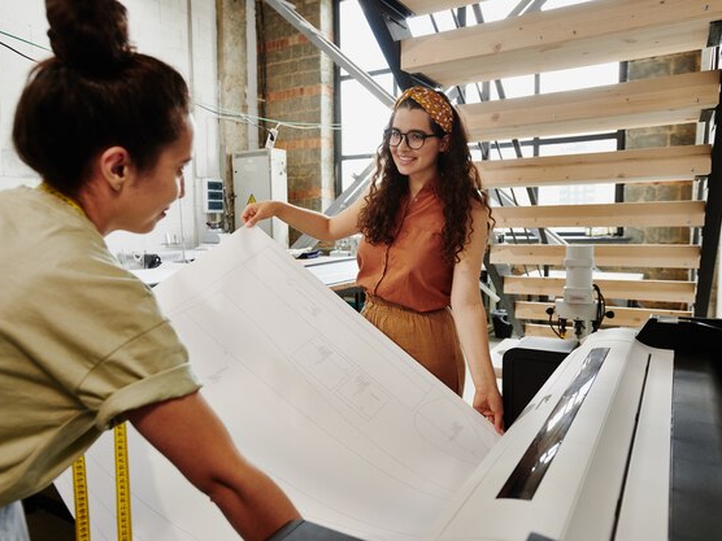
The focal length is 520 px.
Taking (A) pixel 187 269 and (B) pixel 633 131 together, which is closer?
(A) pixel 187 269

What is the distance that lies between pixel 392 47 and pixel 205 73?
3617 mm

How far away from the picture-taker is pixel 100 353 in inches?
17.7

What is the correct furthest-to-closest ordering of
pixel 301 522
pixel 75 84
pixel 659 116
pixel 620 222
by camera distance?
1. pixel 620 222
2. pixel 659 116
3. pixel 75 84
4. pixel 301 522

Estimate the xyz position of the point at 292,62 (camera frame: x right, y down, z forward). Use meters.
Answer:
(-0.75, -2.27, 5.69)

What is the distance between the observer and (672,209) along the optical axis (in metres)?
2.40

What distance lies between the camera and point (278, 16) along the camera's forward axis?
567cm

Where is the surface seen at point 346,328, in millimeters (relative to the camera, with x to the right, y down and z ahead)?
(-30, 116, 1039)

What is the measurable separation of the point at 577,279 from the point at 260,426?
125cm

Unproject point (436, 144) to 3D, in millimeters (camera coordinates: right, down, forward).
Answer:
(202, -336, 1399)

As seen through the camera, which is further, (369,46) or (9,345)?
(369,46)

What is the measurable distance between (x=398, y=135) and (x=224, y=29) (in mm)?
4625

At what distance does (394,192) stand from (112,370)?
113 centimetres

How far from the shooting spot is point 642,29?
174 cm

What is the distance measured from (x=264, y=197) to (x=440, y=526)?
16.1 feet

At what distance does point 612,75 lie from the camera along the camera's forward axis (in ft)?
16.1

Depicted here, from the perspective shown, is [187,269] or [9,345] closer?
[9,345]

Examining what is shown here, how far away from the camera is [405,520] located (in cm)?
74

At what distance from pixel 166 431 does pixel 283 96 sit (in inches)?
225

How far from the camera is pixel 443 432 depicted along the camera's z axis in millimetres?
875

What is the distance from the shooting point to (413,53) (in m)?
2.07

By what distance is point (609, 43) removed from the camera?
1.88m

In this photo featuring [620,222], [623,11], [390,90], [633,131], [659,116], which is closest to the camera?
[623,11]
